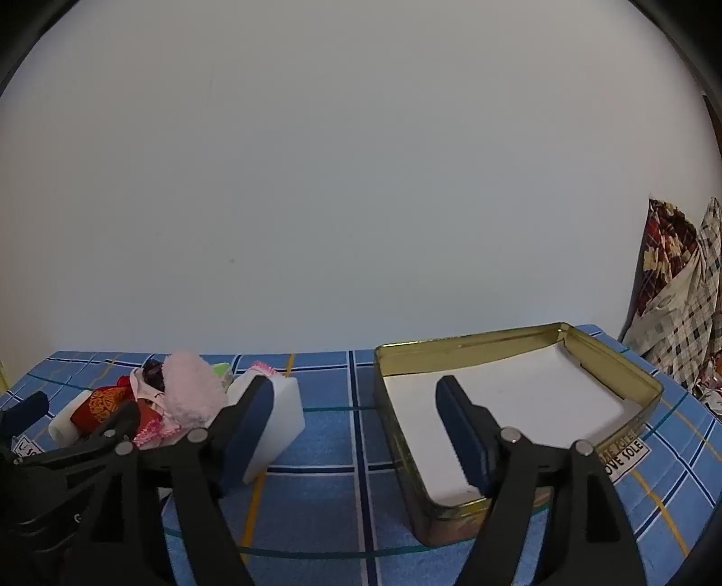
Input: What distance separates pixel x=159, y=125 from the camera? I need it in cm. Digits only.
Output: 22.7
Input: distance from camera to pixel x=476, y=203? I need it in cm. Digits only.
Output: 29.8
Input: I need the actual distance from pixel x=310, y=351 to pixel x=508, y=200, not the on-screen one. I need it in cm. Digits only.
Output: 32.6
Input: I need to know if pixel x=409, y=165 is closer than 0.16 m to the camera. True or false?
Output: False
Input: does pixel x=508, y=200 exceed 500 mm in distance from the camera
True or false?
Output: False
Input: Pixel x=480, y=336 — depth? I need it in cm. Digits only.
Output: 27.3
